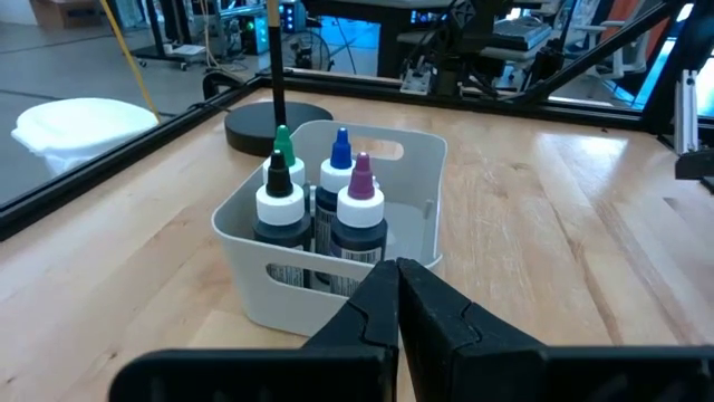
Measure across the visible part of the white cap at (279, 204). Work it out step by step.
Physical size ≈ 2.6 cm
Endpoints: (257, 206), (304, 203)
Apparent size = √((304 − 257)² + (206 − 203)²) = 47 px
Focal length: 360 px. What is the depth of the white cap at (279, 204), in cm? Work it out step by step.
Depth = focal length × physical size ÷ apparent size = 360 × 2.6 ÷ 47 = 19.9 cm
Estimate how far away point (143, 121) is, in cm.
115.0
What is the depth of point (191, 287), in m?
0.277
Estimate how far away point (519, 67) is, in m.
0.862
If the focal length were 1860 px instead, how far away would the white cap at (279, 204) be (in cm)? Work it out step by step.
Depth = focal length × physical size ÷ apparent size = 1860 × 2.6 ÷ 47 = 102.9 cm
